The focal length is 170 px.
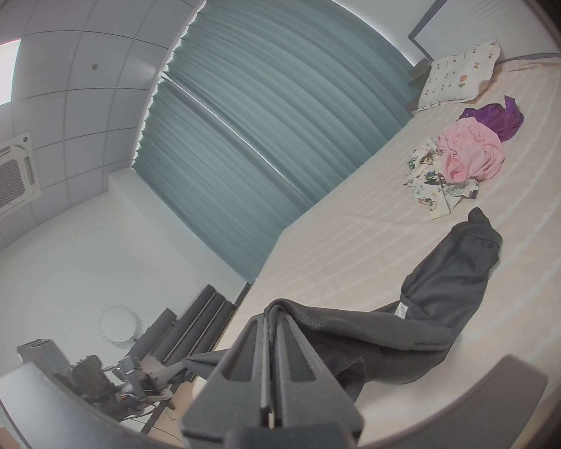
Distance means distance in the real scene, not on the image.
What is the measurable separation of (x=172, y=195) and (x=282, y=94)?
2.047 m

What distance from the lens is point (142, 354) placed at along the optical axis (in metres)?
1.199

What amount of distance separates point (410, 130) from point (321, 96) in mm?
856

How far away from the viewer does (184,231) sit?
2431 mm

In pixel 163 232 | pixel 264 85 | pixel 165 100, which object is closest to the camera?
pixel 264 85

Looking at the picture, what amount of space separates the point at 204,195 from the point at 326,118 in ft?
5.648

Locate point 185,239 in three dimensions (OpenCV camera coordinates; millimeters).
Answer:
(-1433, 224, 2375)

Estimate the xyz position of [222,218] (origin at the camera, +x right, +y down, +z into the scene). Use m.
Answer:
(-0.780, -0.088, 2.242)

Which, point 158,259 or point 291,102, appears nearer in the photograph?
point 291,102

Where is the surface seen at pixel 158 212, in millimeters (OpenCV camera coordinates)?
(-1873, -187, 2269)

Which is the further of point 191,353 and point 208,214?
point 208,214

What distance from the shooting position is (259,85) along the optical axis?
139.9 cm

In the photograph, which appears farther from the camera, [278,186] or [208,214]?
[208,214]

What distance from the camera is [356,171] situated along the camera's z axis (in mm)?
1248

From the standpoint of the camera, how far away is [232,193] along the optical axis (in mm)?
2035

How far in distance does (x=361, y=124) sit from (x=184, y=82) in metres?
2.008

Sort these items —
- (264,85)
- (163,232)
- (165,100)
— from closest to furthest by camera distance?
(264,85) < (165,100) < (163,232)

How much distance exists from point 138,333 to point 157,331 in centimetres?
33.4

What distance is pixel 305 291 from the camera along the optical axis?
1.923 feet

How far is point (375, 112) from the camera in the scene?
4.248ft

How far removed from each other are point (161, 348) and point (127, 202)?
2099 millimetres

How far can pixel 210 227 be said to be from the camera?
2378mm

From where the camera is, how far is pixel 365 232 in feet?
1.871
